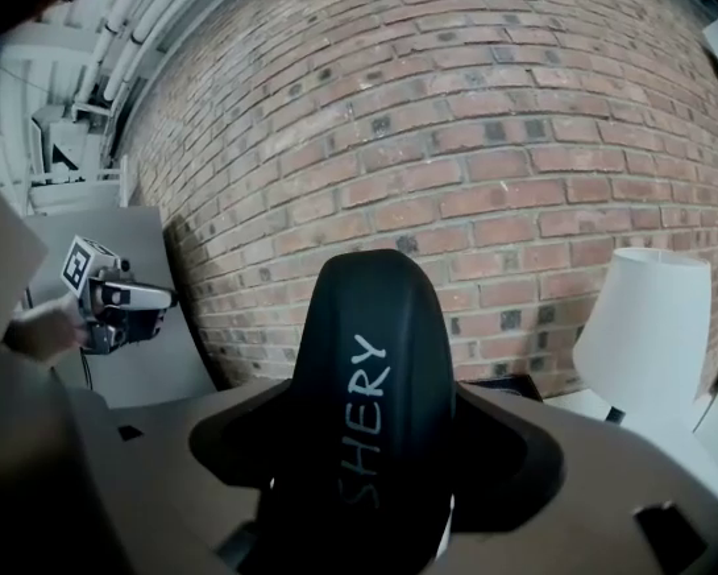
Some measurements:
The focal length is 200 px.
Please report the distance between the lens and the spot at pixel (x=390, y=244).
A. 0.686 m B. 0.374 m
B
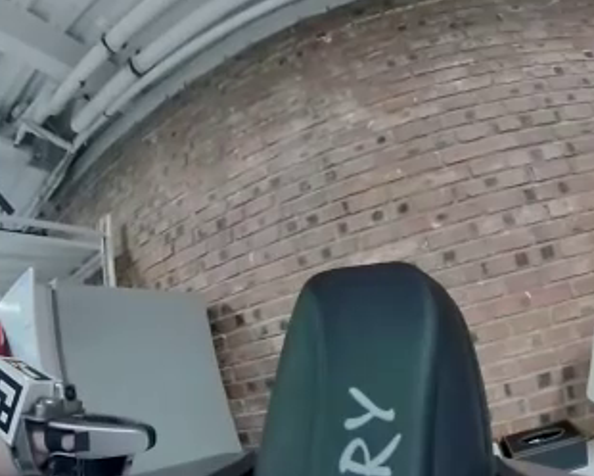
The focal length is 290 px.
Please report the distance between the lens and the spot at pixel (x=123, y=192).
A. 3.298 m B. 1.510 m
B
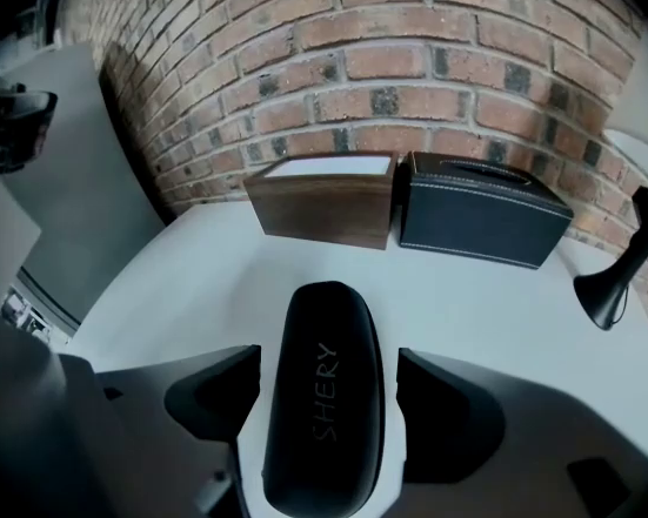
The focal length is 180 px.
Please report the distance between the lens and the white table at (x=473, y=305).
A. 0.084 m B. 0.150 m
B
